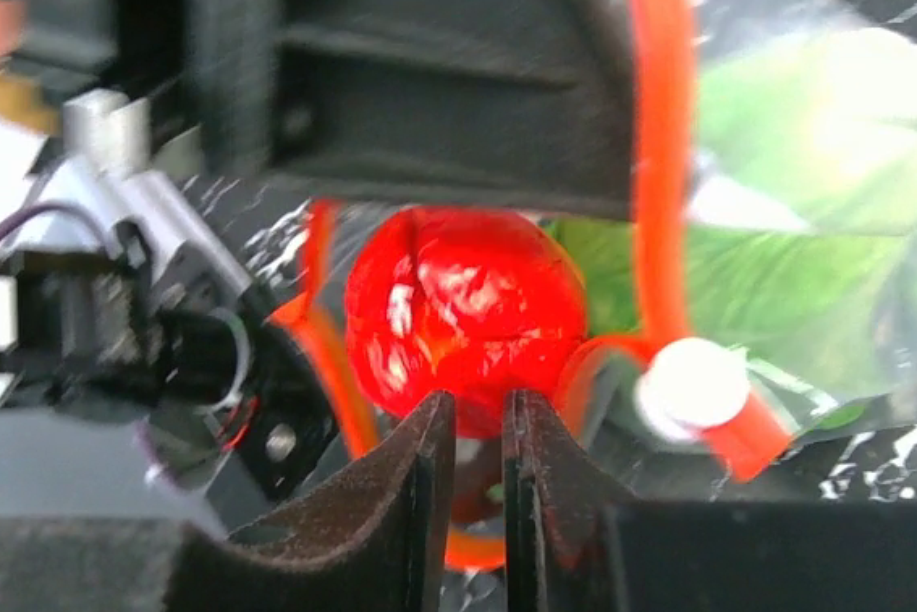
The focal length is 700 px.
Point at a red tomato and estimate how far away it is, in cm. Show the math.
Pixel: (466, 300)
Edge pixels: (349, 319), (586, 327)
Size in pixels = sqrt((586 - 349)**2 + (327 - 319)**2) = 237 px
Actual size ~ 5.5 cm
Distance from the camera = focal length * actual size / size in pixels = 700 * 5.5 / 237 = 16.2 cm
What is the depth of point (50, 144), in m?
0.607
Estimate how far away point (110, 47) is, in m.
0.082
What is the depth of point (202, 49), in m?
0.093
